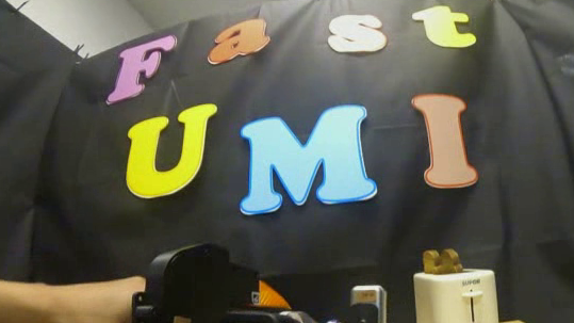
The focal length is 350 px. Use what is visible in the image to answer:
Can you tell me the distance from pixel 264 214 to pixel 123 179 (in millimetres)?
468

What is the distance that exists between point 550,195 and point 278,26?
1.059 m

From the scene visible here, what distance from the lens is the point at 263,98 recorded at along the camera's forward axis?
0.998m

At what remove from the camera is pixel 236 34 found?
3.870ft

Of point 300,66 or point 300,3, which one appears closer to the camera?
point 300,66

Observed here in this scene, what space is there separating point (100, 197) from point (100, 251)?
17.7 cm

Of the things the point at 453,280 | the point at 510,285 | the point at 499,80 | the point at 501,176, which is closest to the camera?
the point at 453,280

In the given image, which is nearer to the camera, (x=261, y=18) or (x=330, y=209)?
(x=330, y=209)

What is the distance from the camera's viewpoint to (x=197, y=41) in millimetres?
1201

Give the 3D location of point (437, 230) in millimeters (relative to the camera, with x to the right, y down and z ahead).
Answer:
(362, 181, 751)

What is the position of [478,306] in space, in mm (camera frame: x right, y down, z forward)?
(316, 262, 450)

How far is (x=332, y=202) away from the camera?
81.5 centimetres

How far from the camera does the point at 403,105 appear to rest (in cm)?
90.6

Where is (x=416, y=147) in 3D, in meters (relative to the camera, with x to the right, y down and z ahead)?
(0.329, -0.051, 0.841)

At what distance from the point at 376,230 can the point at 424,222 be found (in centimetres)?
12.3

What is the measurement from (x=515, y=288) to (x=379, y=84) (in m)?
0.736

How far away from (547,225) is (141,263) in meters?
1.081

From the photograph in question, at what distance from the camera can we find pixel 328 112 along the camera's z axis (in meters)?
0.932

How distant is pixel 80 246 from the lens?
2.922 ft

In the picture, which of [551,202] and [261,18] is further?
[261,18]

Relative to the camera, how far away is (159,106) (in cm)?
106.6

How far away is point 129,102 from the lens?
1.097m

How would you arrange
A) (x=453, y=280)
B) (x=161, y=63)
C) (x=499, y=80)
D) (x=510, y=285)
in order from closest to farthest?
(x=453, y=280) → (x=510, y=285) → (x=499, y=80) → (x=161, y=63)
